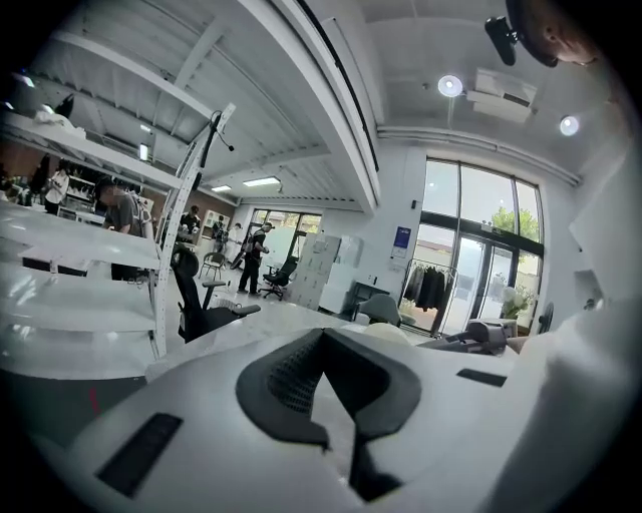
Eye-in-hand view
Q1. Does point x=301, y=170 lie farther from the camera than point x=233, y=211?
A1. No

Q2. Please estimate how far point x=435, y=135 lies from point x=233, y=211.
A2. 22.3 feet

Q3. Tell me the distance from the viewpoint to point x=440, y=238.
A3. 9.7 feet

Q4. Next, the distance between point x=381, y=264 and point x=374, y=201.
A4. 4.6 feet

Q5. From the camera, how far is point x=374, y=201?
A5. 10.5 feet

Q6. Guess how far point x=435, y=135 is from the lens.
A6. 8.7 feet

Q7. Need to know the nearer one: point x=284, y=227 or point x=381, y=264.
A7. Point x=381, y=264

